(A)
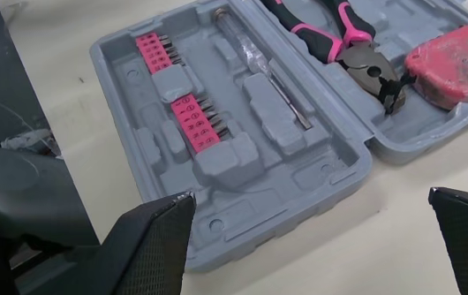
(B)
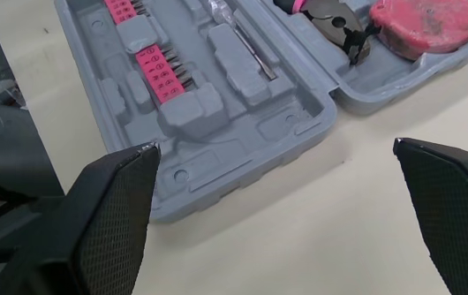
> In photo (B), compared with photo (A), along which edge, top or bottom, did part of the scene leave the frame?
Top
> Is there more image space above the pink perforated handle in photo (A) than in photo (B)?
Yes
